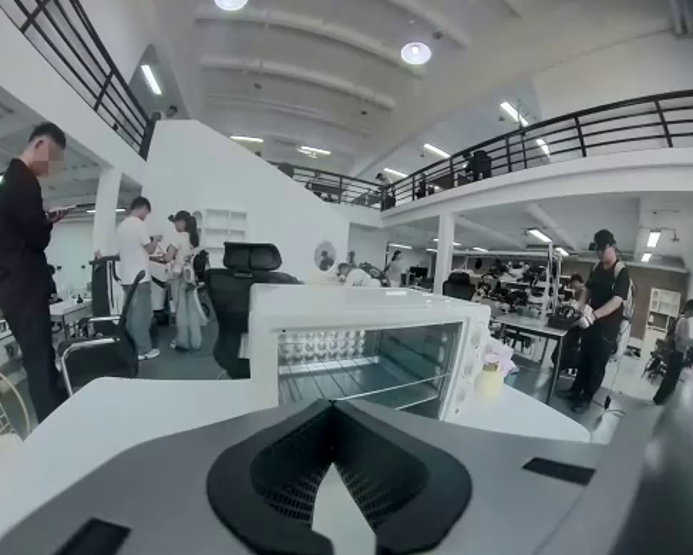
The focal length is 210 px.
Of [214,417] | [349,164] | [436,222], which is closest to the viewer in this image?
[214,417]

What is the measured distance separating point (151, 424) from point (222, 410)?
0.528ft

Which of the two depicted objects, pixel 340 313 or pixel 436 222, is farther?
pixel 436 222

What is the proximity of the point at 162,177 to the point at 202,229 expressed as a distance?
129.1 cm

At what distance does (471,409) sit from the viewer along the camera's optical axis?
17.97 inches

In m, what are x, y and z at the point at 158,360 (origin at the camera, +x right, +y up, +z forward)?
(-2.057, -0.889, 1.768)

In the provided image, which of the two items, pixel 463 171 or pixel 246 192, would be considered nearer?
pixel 246 192

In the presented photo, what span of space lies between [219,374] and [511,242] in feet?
27.37

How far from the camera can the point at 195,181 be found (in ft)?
10.24

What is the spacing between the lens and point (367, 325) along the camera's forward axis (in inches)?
10.64

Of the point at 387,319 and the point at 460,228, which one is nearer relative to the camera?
the point at 387,319

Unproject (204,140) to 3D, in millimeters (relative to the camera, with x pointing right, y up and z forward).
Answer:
(-2535, 2570, 3131)

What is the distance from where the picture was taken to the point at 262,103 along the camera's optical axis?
543.7 centimetres

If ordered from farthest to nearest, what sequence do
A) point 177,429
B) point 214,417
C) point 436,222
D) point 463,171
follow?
point 436,222
point 463,171
point 214,417
point 177,429

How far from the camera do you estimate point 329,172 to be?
5.83 m

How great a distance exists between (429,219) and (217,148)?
485.4 cm

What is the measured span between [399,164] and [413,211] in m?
4.26

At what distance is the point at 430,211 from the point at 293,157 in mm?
6200

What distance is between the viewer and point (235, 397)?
1.464 ft

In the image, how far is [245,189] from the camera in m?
3.50

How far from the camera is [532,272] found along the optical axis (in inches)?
110.59

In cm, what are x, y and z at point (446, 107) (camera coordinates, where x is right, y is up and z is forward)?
(239.4, 406.1, 422.5)

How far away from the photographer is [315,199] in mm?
4151
